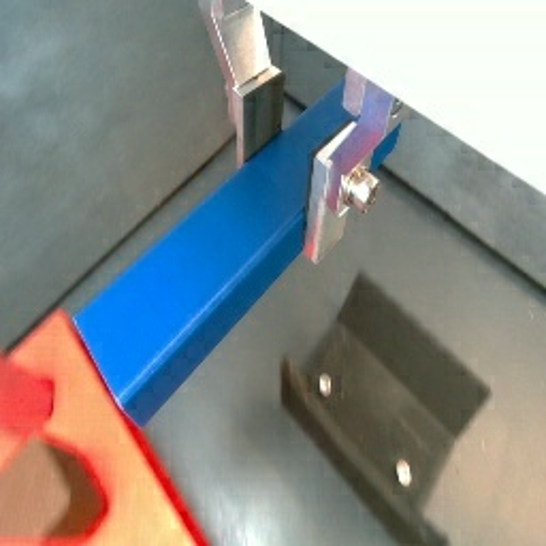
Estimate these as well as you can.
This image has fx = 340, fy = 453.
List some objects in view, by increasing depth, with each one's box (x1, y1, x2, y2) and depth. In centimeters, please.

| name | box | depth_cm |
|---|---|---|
| orange plastic part | [0, 311, 207, 546] | 21.3 |
| black metal bracket | [282, 275, 488, 546] | 27.8 |

